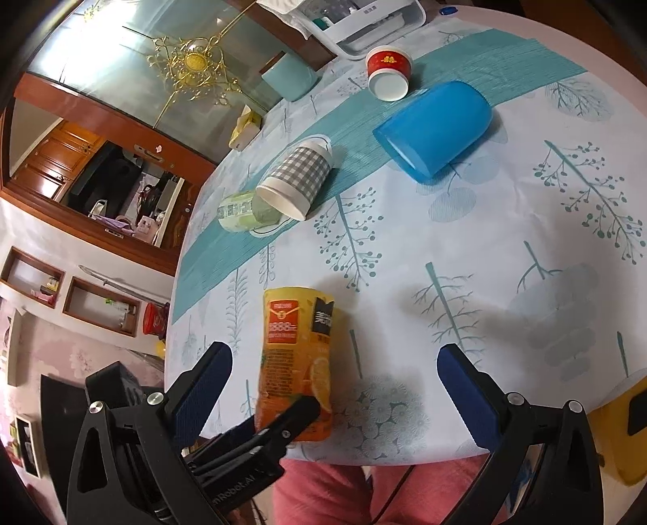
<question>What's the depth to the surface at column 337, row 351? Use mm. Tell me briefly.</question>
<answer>About 277 millimeters.</answer>
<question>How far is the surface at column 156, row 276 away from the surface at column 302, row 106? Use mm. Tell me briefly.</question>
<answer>1871 millimeters</answer>
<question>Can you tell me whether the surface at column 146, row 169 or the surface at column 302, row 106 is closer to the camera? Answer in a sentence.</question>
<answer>The surface at column 302, row 106 is closest.</answer>
